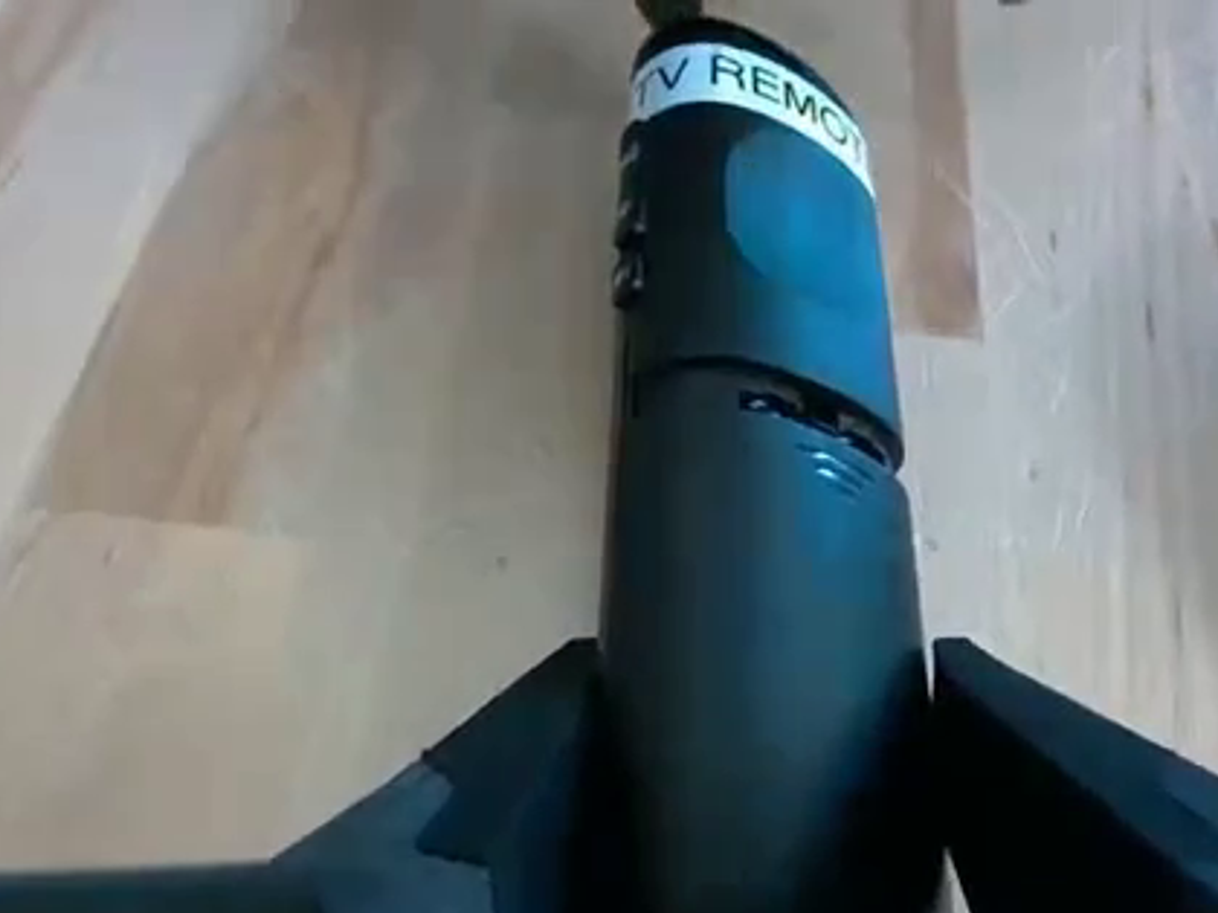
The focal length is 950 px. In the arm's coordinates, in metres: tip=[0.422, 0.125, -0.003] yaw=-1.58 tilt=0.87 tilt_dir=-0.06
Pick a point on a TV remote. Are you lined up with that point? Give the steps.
TV remote: at (740, 523)
Spot straight below the gripper: (786, 682)
Gap right in the image ≈ -0.007 m
Gap up in the image ≈ 0.009 m
Image right, in the arm's axes = (cos(yaw), sin(yaw)) = (cos(-1.58), sin(-1.58)) = (-0.009, -1.000)
Image up, in the arm's axes = (-sin(yaw), cos(yaw)) = (1.000, -0.009)
Move = gap right × image right + gap up × image up = -0.007 × (-0.009, -1.000) + 0.009 × (1.000, -0.009) = (0.009, 0.007) m
Target = tip + move = (0.422, 0.125) + (0.009, 0.007) = (0.431, 0.132) m
Distance to move = √(0.009² + 0.007²) = 0.011 m
Lined up (within 0.02 m)? 0.011 < 0.02, so yes
